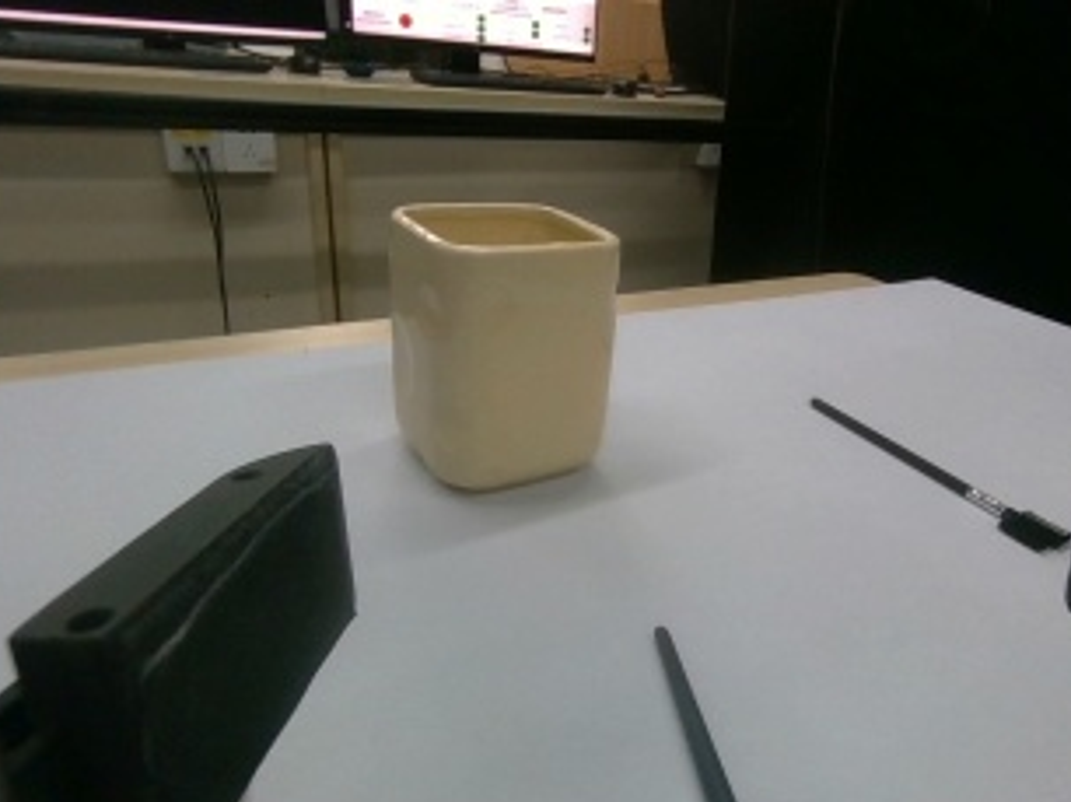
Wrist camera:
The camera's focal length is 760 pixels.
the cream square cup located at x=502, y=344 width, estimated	9.5 cm
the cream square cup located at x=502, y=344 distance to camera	30.0 cm
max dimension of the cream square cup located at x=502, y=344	13.6 cm
